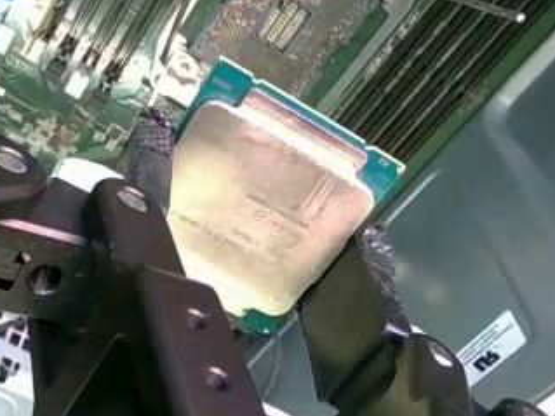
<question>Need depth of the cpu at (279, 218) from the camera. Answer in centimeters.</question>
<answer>Approx. 14.6 centimetres.</answer>
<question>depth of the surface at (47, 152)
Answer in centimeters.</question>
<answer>Approx. 30.4 centimetres.</answer>
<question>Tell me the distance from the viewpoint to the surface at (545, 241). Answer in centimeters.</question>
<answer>Approx. 23.7 centimetres.</answer>
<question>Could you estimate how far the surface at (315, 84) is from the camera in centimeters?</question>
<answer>Approx. 29.4 centimetres.</answer>
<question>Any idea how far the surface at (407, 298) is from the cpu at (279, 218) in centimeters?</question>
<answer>Approx. 15.0 centimetres.</answer>
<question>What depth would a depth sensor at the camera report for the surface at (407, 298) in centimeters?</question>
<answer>Approx. 28.2 centimetres.</answer>
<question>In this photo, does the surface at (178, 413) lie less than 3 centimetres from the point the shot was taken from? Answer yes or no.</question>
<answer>No.</answer>
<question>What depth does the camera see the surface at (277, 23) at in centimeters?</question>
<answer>Approx. 27.9 centimetres.</answer>
